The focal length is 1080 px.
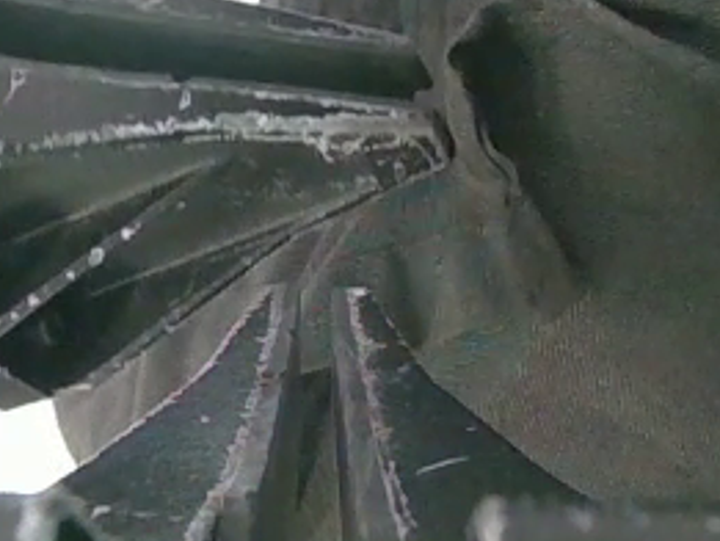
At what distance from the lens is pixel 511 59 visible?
0.160 m

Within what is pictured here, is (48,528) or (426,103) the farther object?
(426,103)

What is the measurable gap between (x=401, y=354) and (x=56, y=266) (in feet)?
0.233

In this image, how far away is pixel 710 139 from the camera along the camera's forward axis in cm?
13.9

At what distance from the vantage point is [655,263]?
0.152 meters

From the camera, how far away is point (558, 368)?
16.8 centimetres

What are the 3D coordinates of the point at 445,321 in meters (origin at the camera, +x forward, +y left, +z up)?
(0.181, -0.014, -0.008)

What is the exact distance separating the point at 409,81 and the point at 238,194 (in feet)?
0.108

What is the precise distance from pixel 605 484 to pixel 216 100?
0.082 metres

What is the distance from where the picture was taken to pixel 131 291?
0.583 ft

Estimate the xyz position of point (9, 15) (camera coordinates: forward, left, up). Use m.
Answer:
(0.149, 0.050, 0.036)

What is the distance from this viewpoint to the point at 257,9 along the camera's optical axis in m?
0.166

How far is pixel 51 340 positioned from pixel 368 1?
91 millimetres

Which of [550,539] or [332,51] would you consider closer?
[550,539]

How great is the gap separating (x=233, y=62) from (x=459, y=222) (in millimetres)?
45

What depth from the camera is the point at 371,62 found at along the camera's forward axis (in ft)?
0.556

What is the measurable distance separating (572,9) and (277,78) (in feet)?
0.148

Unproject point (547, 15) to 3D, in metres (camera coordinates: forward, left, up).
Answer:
(0.151, -0.026, 0.036)

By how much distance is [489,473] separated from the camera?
86mm

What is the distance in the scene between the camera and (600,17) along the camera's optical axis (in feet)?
0.470
